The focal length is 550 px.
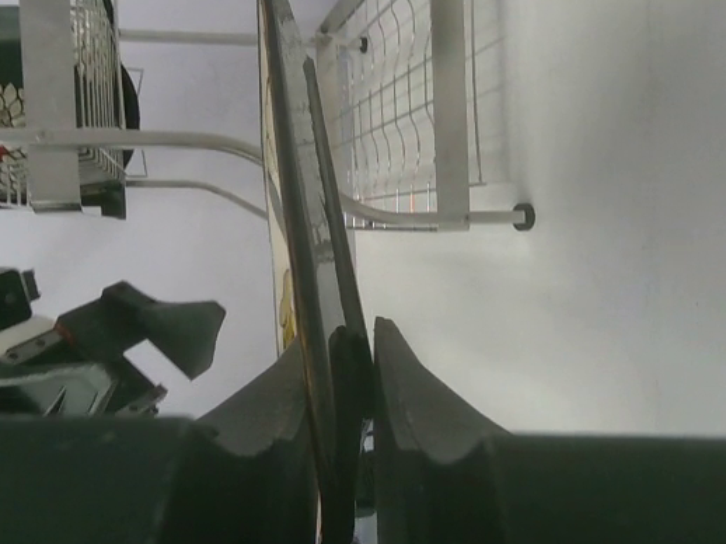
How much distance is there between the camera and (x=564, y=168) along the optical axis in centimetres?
40.8

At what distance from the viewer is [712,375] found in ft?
1.00

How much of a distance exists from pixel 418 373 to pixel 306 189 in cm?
4.4

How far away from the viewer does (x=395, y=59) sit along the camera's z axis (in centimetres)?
67.2

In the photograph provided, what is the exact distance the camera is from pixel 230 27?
880mm

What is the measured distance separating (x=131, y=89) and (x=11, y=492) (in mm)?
697

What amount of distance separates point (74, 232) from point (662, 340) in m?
0.79

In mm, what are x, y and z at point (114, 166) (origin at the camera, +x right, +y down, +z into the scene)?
(-269, -114, 580)

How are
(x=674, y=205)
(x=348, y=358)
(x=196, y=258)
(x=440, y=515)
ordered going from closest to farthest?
(x=440, y=515)
(x=348, y=358)
(x=674, y=205)
(x=196, y=258)

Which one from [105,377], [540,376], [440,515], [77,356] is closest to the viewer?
[440,515]

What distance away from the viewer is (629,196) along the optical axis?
0.35 m

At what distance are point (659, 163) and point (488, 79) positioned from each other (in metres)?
0.21

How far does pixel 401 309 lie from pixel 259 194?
12.92 inches

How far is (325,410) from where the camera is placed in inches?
3.44

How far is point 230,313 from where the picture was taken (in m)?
0.90

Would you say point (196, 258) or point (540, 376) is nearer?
point (540, 376)

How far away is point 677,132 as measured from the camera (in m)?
0.31

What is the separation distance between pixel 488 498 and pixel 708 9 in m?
0.35

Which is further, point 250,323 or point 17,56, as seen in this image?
point 250,323

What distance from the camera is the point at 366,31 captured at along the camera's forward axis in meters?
0.77

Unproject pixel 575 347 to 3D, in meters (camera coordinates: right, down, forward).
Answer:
(0.158, 0.056, 0.410)

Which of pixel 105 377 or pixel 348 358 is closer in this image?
pixel 348 358

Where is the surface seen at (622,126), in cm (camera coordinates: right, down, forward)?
(16.8, -9.4, 35.2)
